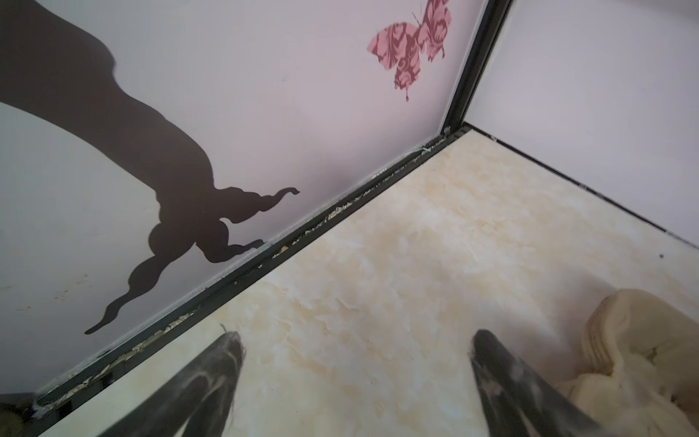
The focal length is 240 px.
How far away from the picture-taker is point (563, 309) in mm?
277

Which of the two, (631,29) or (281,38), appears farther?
(631,29)

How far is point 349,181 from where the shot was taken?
0.41m

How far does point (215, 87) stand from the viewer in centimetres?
20.4

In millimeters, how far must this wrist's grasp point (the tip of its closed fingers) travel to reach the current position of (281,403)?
163

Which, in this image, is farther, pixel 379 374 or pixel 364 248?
pixel 364 248

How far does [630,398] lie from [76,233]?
43.5cm

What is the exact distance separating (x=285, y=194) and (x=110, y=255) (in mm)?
178

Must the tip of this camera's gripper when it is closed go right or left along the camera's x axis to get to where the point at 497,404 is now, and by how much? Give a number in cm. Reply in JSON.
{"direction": "right", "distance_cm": 4.8}

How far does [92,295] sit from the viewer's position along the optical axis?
0.23 m

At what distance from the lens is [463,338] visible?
25.0 centimetres

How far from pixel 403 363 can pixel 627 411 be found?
0.16 m

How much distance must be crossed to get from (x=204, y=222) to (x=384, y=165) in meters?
0.32

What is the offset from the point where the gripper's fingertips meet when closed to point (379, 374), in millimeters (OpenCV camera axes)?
(25, 93, 131)

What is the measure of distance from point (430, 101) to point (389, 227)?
262 millimetres

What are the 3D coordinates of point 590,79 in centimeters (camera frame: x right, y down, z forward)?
(37.7, -19.1, 38.7)

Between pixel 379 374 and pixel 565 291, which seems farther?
pixel 565 291

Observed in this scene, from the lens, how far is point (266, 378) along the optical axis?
21.6 centimetres

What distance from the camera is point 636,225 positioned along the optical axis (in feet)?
1.24

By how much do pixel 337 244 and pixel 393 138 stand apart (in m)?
0.22

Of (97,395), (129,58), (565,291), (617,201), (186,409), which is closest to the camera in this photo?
(186,409)

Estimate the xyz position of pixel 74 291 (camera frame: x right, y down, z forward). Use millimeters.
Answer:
(-245, 68, 214)

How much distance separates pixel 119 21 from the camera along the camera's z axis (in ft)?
0.49

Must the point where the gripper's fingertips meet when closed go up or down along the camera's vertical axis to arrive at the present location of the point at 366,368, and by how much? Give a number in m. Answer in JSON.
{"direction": "down", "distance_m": 0.088}

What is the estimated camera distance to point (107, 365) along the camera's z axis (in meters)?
0.23

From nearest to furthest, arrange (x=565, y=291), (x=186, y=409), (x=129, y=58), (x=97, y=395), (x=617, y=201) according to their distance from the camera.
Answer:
(x=186, y=409) < (x=129, y=58) < (x=97, y=395) < (x=565, y=291) < (x=617, y=201)

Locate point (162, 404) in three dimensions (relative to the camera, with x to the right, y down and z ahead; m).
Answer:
(-0.048, 0.046, 0.061)
